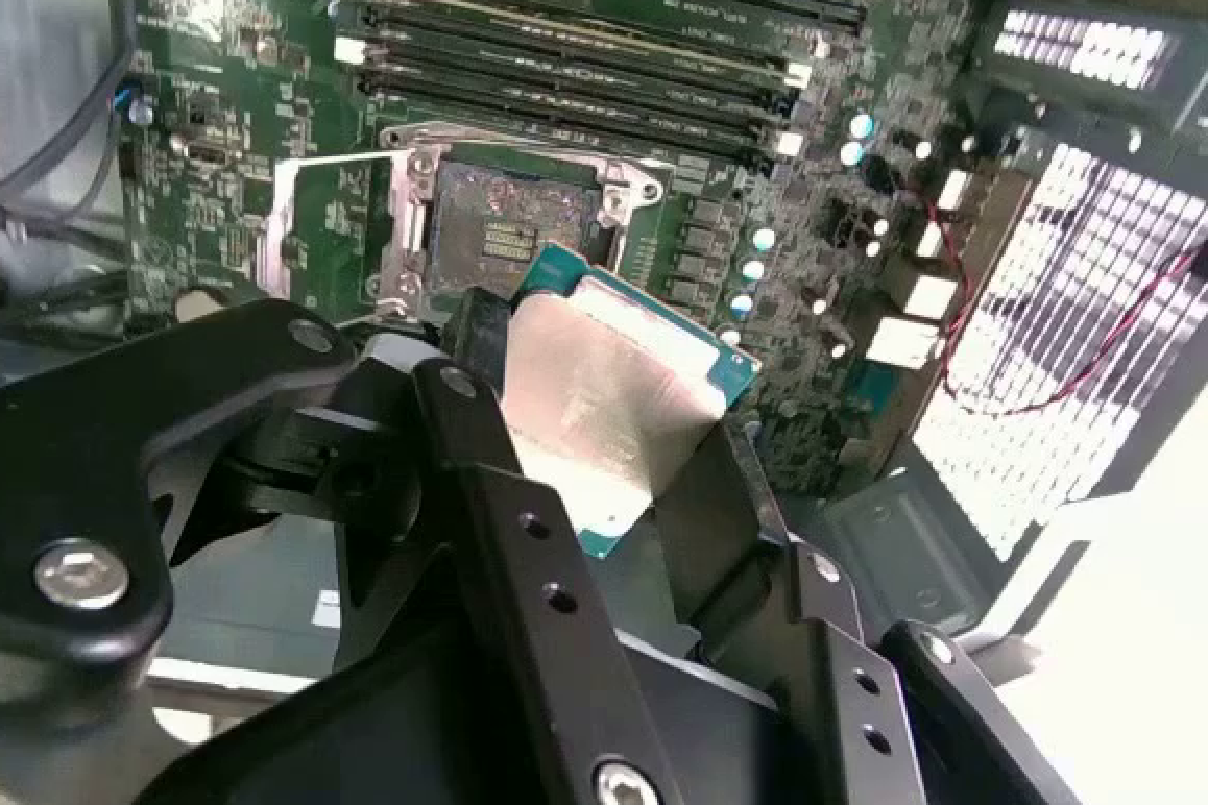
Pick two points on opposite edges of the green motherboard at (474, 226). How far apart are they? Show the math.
Real size ≈ 28.9 cm
Endpoints: (132, 226), (904, 226)
Size in the image = 904 − 132 = 772 px
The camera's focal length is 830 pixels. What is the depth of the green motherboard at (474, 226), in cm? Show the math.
Distance = focal length × real size / size in the image = 830 × 28.9 / 772 = 31.1 cm
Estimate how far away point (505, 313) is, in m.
0.139
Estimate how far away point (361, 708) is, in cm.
6.7
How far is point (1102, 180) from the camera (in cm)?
23.6
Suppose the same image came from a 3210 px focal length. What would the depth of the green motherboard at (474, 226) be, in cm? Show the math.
Distance = focal length × real size / size in the image = 3210 × 28.9 / 772 = 120.2 cm
